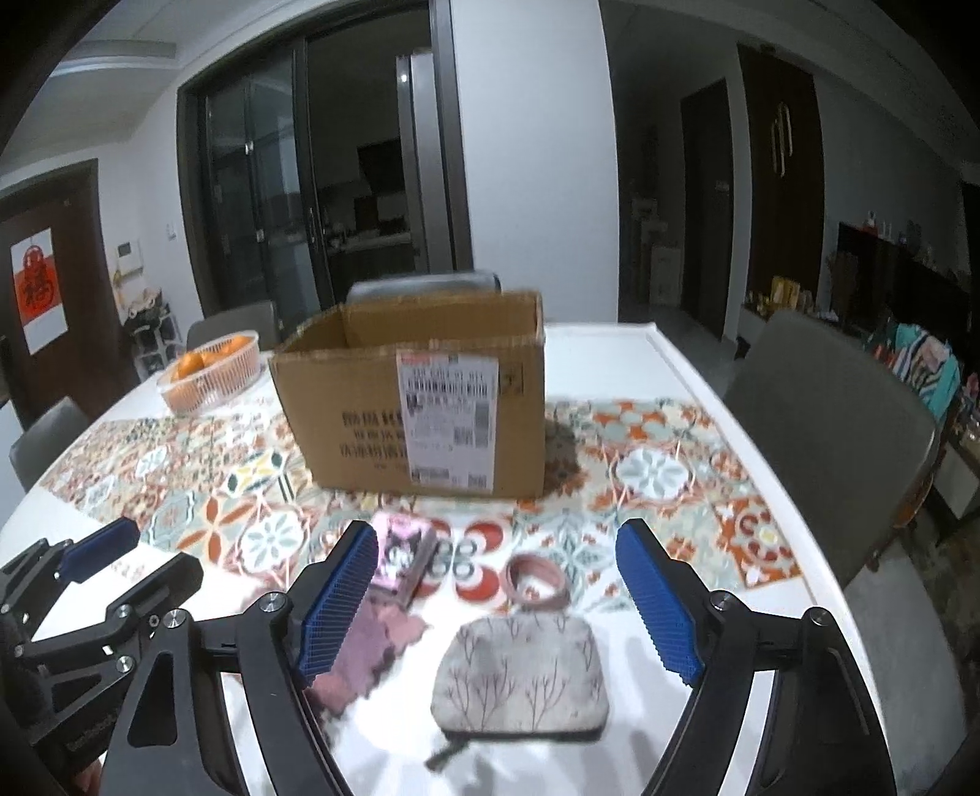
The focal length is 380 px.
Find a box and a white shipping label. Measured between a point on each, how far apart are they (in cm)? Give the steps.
Box: pixel (413, 394), depth ≈ 27.3 cm
White shipping label: pixel (447, 394), depth ≈ 27.0 cm
Offset in the image plane ≈ 2.6 cm
Depth offset = 27.3 - 27.0 = 0.3 cm
Total distance = sqrt(offset in the image plane^2 + depth offset^2) = sqrt(2.6^2 + 0.3^2) = 2.6 cm
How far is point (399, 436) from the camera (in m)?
0.298
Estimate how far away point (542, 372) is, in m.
0.256
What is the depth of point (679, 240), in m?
2.945
